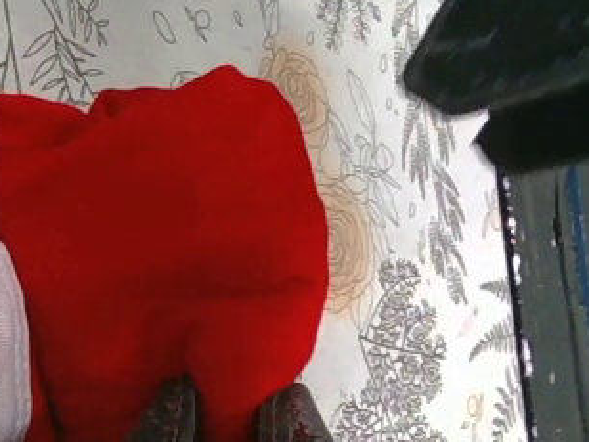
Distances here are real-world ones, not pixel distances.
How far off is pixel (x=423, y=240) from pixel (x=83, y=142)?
~16.0 cm
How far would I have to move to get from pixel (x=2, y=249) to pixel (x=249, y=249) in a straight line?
~4.1 cm
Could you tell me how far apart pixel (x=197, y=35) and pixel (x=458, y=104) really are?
~8.7 cm
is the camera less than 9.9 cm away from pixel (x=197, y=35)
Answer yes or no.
no
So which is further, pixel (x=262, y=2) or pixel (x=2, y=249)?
pixel (x=262, y=2)
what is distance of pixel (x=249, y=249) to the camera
~13.3 cm
